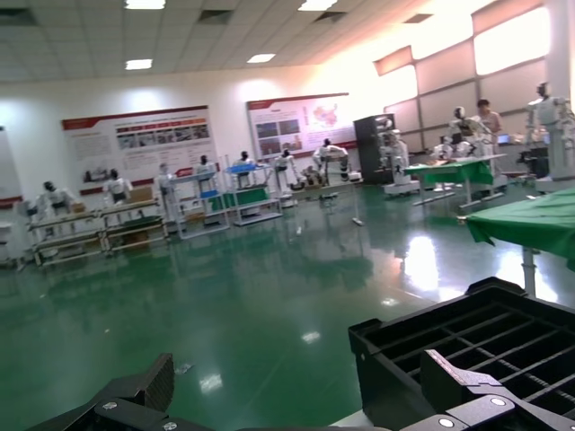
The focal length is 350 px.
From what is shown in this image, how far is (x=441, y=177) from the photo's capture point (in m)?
5.439

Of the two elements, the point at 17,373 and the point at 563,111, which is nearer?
the point at 17,373

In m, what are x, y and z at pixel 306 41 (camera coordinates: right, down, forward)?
(0.403, -3.192, 6.507)

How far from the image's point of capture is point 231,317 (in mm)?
2883

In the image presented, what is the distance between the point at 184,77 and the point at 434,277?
6239mm

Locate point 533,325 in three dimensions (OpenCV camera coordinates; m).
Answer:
(0.411, 0.185, 0.577)

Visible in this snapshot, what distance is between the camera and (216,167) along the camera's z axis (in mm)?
7177

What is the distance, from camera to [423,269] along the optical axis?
317.4 centimetres

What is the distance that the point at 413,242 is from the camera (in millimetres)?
3951

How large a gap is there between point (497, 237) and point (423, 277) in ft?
4.570

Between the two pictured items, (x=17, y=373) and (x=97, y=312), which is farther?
(x=97, y=312)

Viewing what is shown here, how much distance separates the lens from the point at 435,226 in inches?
173.13

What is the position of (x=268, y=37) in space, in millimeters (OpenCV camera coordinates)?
(-291, -3046, 6048)

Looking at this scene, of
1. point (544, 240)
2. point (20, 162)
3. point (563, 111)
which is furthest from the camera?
point (20, 162)

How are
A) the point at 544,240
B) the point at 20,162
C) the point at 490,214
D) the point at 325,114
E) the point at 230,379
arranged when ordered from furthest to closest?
the point at 325,114 → the point at 20,162 → the point at 230,379 → the point at 490,214 → the point at 544,240

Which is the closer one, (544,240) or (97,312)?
(544,240)

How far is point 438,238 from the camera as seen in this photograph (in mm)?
3952

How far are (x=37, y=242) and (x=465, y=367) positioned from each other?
643.9 cm

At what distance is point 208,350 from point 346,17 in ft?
18.286

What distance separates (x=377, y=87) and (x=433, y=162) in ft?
10.868

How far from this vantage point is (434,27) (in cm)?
687.9

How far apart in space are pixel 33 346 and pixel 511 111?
7268mm

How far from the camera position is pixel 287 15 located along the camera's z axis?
17.641ft
